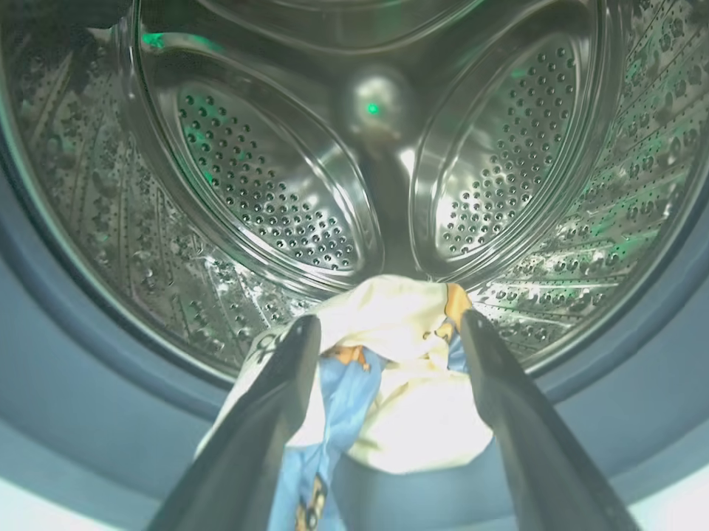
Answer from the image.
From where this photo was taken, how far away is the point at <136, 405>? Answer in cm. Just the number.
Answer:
16.8
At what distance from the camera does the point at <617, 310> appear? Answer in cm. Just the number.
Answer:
18.2
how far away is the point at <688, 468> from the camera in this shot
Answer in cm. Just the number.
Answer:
12.7
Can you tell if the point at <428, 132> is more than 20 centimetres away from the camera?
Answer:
Yes
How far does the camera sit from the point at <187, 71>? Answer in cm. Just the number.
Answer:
39.5
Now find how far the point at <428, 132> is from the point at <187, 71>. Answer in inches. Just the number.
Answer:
10.2
